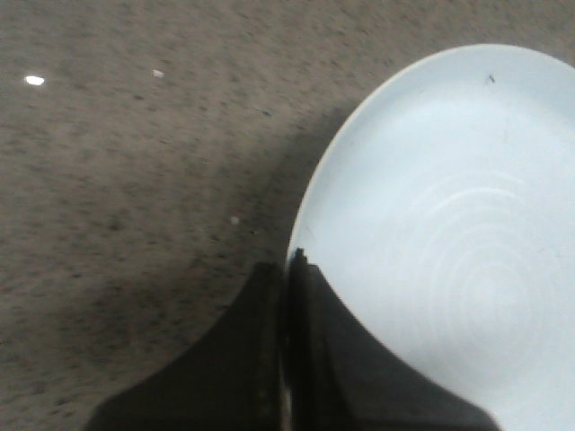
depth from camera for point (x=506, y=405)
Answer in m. 0.175 meters.
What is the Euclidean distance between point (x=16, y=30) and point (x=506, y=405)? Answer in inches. 10.8 inches.
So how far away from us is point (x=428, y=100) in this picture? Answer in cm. 16.7 centimeters.
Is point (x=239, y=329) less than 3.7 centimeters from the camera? No.
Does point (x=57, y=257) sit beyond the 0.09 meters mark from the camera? Yes.
